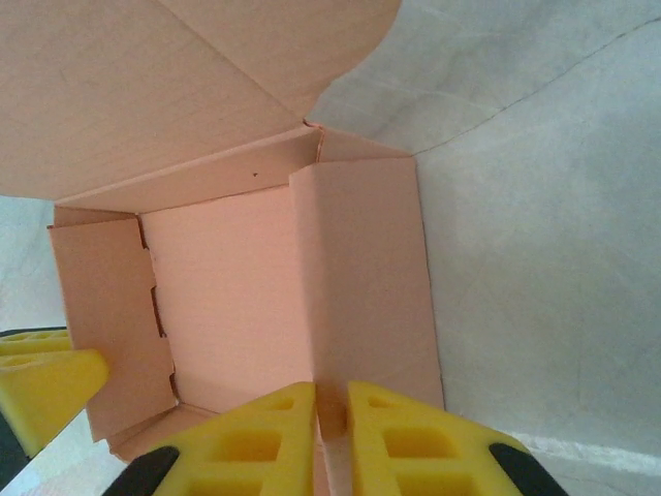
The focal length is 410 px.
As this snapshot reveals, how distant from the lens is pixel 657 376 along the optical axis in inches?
3.47

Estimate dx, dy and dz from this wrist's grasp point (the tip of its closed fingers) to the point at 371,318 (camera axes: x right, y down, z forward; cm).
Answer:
(0.9, -1.9, 0.2)

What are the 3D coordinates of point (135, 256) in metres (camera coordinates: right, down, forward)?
(-0.092, 0.004, 0.196)

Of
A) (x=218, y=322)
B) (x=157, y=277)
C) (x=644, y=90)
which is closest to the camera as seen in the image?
(x=644, y=90)

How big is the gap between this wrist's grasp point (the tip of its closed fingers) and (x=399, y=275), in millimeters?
34

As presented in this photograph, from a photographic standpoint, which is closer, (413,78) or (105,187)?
(413,78)

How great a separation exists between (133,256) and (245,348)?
75mm

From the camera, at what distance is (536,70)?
0.301ft

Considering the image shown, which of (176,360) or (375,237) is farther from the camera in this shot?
(176,360)

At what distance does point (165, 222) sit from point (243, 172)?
0.086 m

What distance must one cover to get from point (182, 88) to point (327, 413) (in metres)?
0.073

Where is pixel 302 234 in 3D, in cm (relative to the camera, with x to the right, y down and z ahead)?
(-0.5, -0.3, 8.6)

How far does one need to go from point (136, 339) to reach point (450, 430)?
6.66 inches

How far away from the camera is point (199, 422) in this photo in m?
0.193

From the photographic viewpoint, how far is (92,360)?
17.3 cm

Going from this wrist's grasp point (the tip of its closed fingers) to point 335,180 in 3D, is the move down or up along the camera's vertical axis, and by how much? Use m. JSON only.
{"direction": "up", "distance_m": 0.050}

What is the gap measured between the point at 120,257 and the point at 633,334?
195 mm

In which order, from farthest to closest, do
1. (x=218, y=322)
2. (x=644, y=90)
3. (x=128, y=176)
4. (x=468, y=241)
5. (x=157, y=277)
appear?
(x=157, y=277) → (x=218, y=322) → (x=128, y=176) → (x=468, y=241) → (x=644, y=90)

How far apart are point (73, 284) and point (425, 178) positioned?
15.5 centimetres

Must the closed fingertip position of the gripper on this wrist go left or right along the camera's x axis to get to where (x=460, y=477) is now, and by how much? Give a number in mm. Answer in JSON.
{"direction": "right", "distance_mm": 18}

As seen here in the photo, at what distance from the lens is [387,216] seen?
98mm

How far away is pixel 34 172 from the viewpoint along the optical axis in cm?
12.6

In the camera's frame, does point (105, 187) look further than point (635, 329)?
Yes

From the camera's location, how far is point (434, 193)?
11.1 cm

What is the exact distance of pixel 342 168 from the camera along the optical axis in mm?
87

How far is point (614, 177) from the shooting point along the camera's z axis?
0.087 metres

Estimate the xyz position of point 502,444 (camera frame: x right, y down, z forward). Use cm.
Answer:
(2.8, 3.1, 6.3)
